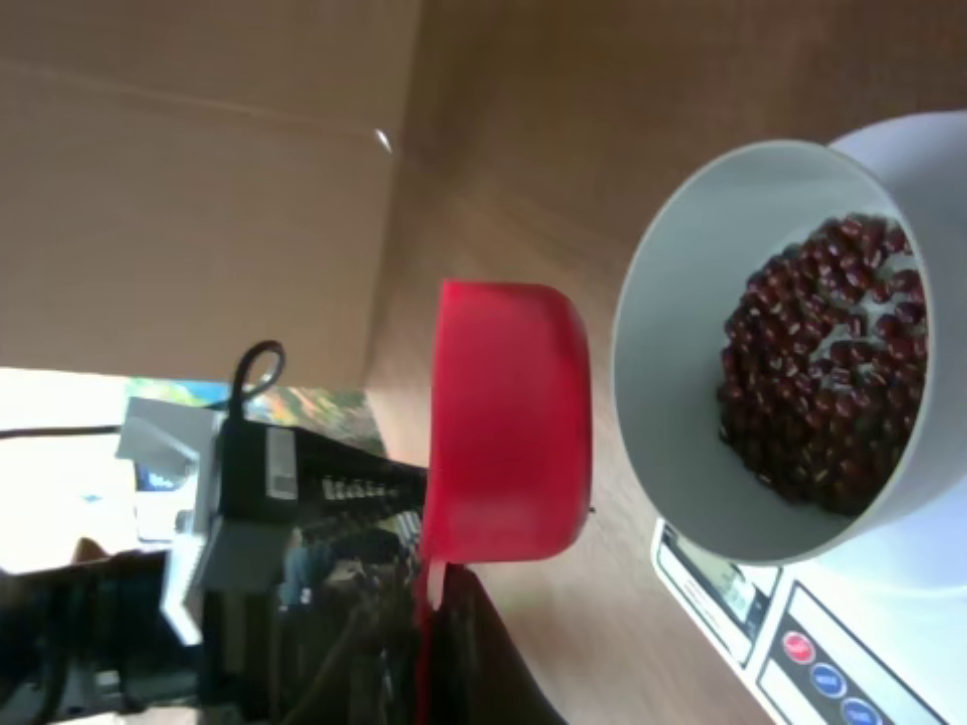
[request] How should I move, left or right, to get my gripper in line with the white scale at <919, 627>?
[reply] Right.
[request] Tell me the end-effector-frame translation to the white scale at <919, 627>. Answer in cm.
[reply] Right by 14.5 cm / down by 8.2 cm / forward by 7.3 cm.
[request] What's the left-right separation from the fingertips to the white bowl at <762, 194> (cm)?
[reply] Right by 10.3 cm.
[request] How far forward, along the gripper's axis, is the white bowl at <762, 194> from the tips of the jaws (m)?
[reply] 0.140 m.
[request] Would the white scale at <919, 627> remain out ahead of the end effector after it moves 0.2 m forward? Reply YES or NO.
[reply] NO.
